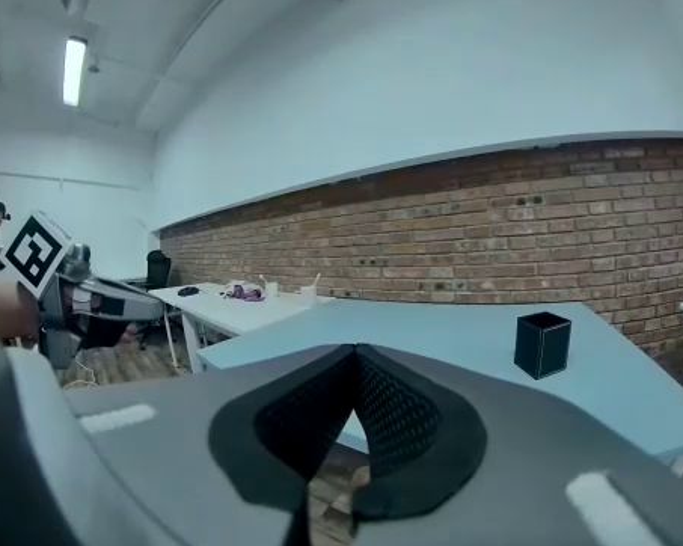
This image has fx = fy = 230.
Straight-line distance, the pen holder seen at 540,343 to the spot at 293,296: 1.27 m.
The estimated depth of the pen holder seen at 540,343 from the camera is 0.36 m.
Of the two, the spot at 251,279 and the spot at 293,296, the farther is the spot at 251,279.
